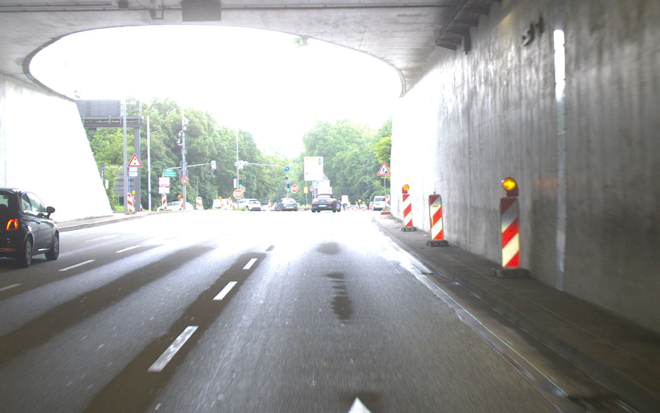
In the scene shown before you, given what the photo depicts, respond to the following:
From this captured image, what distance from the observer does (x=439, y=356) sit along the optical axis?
1054cm

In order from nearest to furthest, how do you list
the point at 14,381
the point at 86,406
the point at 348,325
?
the point at 86,406 < the point at 14,381 < the point at 348,325

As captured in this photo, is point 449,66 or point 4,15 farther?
point 449,66

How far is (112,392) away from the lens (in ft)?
28.6

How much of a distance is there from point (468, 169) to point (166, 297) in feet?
40.7

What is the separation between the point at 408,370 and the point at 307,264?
12.7 meters

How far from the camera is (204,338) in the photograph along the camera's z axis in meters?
11.8

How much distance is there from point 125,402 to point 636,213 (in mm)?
5885

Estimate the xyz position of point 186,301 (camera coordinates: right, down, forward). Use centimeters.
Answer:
(-185, 121, 1532)

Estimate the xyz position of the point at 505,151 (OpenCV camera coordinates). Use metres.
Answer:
(3.06, -0.96, 20.79)

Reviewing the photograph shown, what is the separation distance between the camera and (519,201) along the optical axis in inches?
690

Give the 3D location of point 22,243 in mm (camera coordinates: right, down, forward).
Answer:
(-5433, 650, 21035)

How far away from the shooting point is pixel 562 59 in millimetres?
15523

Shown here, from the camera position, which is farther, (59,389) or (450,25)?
(450,25)

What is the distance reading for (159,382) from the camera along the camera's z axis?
9.10 meters

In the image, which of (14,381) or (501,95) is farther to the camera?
(501,95)

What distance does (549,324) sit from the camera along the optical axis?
1169 cm

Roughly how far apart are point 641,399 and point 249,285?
33.8 feet

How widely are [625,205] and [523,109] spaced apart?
6383mm

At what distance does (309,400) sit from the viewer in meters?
8.41

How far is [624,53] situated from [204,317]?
550cm

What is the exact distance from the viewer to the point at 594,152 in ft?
45.1

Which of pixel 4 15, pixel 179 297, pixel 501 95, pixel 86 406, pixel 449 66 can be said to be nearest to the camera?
pixel 86 406
